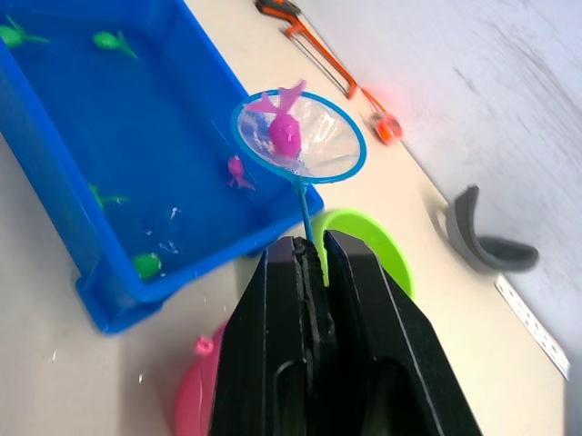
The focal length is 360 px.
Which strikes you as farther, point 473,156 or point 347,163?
point 473,156

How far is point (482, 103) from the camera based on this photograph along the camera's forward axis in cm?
58.8

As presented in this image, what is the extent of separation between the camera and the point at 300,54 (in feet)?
2.026

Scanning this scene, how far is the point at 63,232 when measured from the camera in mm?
236

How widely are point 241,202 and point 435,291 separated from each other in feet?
1.051

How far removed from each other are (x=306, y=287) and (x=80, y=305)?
223 millimetres

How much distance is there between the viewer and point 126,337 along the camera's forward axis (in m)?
0.240

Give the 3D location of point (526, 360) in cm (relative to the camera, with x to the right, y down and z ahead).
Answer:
(37.7, 23.3, 56.1)

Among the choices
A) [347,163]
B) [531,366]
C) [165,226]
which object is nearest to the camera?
[347,163]

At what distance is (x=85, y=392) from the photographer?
21.4 centimetres

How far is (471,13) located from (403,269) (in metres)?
0.459

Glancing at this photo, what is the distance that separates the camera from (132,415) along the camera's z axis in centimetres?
22.1

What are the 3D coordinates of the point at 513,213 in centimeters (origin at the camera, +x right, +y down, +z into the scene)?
(39.3, -0.1, 62.3)

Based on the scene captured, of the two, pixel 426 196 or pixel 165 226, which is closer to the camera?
pixel 165 226

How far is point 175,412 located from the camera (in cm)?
23.4

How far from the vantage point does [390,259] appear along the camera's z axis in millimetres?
344

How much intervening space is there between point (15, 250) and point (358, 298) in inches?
9.92

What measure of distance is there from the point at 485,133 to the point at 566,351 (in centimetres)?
44.3

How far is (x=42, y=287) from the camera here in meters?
0.227

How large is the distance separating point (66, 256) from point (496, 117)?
0.632 meters

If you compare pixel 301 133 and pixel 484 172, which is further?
pixel 484 172

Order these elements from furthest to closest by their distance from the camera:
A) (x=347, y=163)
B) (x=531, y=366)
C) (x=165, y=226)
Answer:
(x=531, y=366), (x=165, y=226), (x=347, y=163)

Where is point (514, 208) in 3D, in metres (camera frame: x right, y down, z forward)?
(0.392, -0.011, 0.620)
